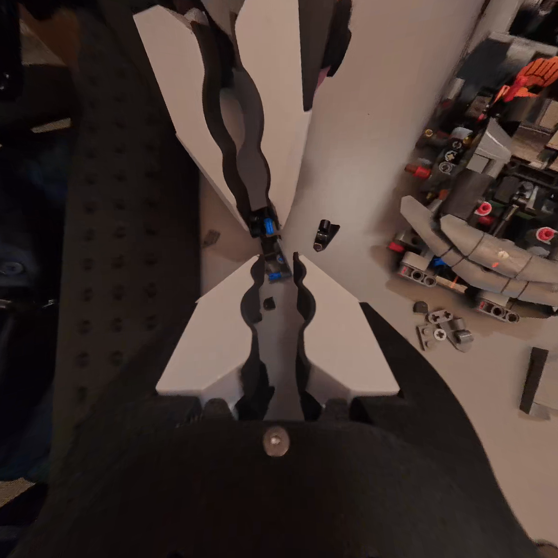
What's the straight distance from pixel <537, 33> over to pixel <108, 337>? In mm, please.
About 332 mm.
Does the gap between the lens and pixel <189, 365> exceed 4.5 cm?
Yes.
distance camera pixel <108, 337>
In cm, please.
Estimated at 15.6 cm.
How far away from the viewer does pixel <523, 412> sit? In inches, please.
It's about 5.7 in away.
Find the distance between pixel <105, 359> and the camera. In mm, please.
Maybe 154 mm.
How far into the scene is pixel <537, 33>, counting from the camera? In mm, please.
I'd estimate 144 mm.
